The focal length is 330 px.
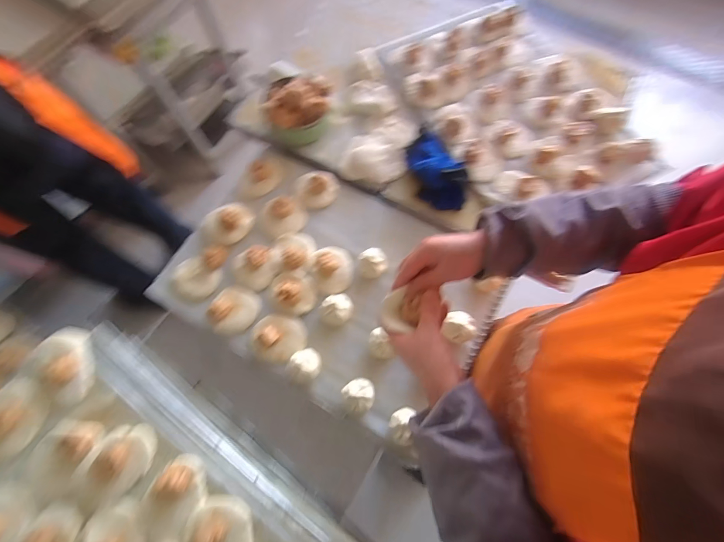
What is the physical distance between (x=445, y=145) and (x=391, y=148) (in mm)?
117

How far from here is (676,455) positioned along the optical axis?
0.566 feet

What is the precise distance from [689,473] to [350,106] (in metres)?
0.79

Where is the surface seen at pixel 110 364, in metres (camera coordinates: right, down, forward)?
(-0.417, 0.155, 0.550)

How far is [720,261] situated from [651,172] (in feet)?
2.06

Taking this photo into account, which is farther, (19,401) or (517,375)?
(19,401)

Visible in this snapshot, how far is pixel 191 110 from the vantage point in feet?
4.57

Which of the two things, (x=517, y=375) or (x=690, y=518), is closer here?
(x=690, y=518)

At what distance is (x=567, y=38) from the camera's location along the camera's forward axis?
1955mm

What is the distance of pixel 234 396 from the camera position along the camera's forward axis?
63.6 cm

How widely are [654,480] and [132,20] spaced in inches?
59.00

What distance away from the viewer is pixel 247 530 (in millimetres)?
448

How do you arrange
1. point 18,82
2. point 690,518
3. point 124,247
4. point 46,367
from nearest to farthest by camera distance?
1. point 690,518
2. point 46,367
3. point 18,82
4. point 124,247

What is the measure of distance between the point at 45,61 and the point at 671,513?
1.52 metres

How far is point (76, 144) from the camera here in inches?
33.12

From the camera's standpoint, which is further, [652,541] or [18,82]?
[18,82]

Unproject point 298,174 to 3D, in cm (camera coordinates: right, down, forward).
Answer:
(-14.4, -21.7, 74.4)

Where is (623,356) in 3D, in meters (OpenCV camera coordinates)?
(0.182, 0.059, 0.231)

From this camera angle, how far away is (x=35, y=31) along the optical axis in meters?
1.07

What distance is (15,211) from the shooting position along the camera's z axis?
77.3 cm

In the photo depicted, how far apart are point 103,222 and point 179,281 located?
720 millimetres

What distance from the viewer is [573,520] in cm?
23.1

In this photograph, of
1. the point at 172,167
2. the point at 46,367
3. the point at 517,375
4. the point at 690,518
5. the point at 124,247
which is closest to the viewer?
the point at 690,518
